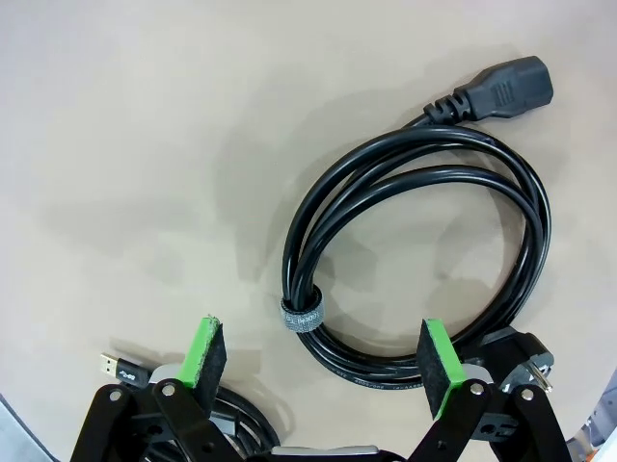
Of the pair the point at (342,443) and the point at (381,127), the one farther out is the point at (342,443).
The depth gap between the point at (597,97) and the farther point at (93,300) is 52 mm.
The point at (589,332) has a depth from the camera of 184 mm.
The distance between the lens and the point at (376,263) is 162 mm.
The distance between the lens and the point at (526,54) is 119 mm.
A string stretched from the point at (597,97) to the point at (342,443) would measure 272 mm.
